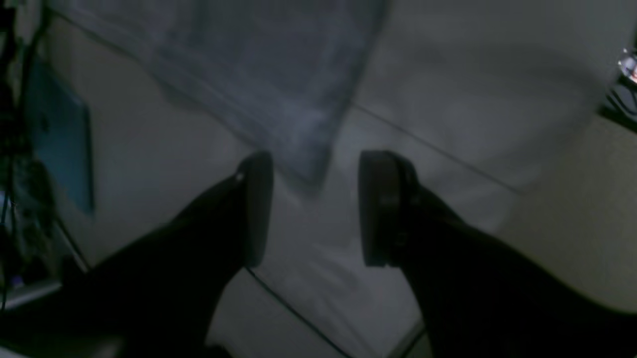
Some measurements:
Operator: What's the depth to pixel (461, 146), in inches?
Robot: 7.5 inches
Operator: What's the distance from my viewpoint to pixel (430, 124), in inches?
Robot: 7.8 inches
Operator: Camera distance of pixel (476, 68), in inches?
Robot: 7.0 inches
